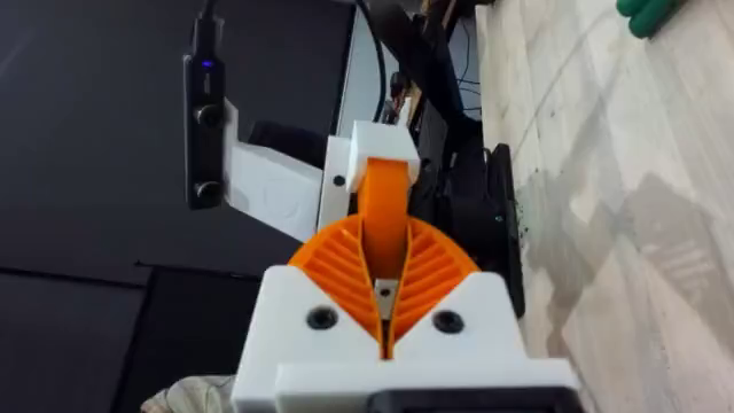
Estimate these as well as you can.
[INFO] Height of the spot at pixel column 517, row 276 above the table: 0 cm
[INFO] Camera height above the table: 20 cm
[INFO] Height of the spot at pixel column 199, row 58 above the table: 30 cm
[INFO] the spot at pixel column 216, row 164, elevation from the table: 28 cm
